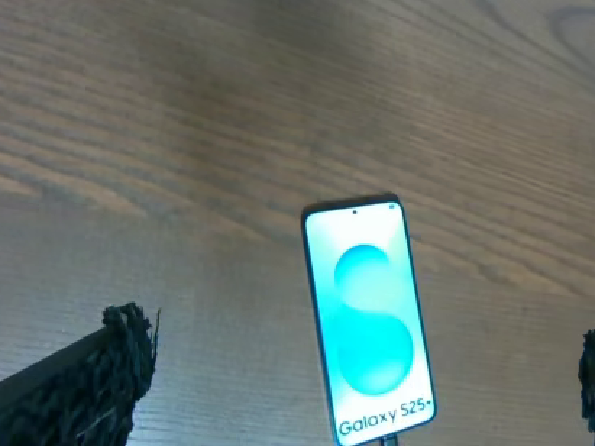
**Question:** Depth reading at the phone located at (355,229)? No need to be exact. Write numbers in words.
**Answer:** thirty-three centimetres

